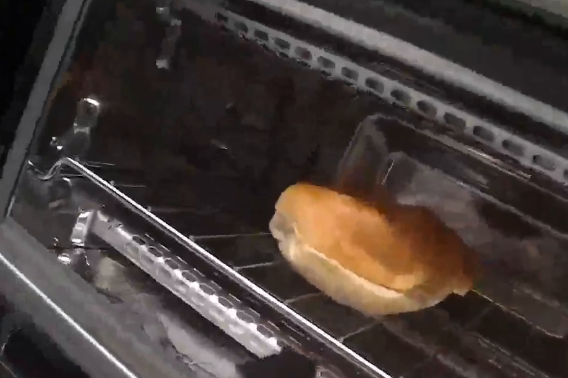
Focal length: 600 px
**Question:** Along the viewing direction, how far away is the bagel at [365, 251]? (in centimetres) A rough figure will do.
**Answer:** 25 cm.

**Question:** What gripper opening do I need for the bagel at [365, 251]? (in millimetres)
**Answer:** 47 mm.

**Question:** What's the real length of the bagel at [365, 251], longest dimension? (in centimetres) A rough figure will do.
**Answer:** 10 cm.

